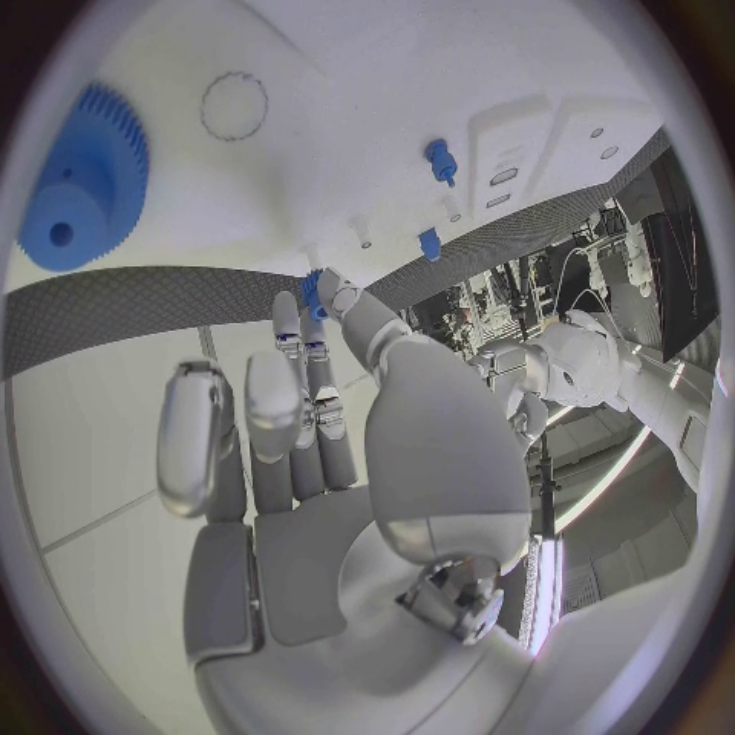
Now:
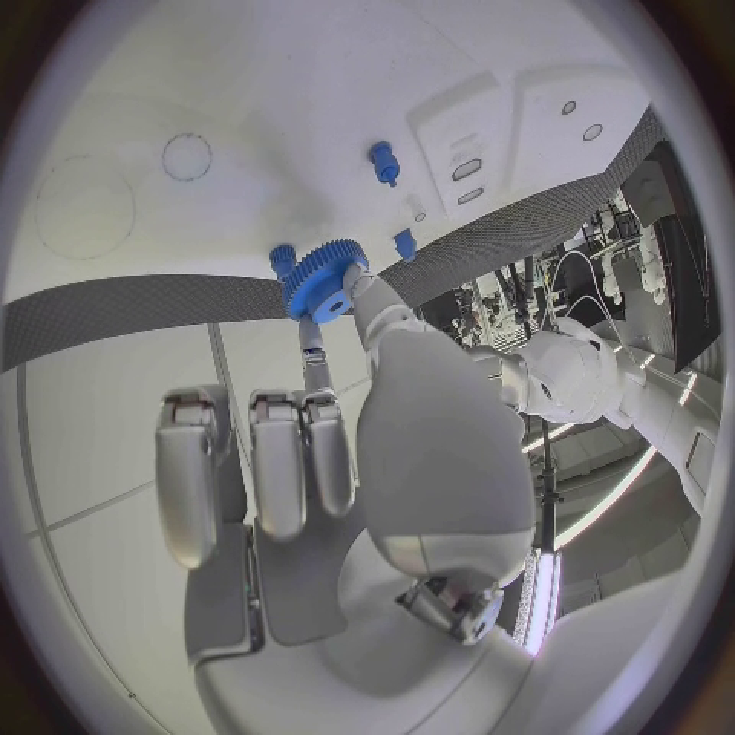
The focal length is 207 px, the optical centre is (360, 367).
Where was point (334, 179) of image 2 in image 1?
[386, 170]
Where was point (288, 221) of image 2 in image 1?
[327, 210]
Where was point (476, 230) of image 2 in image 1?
[489, 231]
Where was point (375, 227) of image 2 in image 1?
[404, 225]
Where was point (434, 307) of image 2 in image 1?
[426, 305]
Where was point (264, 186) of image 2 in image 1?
[315, 164]
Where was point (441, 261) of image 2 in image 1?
[450, 260]
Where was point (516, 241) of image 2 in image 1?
[519, 241]
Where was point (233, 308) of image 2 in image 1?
[242, 308]
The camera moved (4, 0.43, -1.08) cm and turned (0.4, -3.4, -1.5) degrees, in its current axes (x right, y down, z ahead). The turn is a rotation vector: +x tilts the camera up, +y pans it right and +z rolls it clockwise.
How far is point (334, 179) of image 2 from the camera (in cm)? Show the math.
Match in image 1: (386, 170)
Lens distortion: too large to triangulate
Depth by eye ≈ 11.0 cm
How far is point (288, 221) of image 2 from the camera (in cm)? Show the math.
Match in image 1: (327, 210)
Lens distortion: too large to triangulate
Depth by eye ≈ 13.0 cm
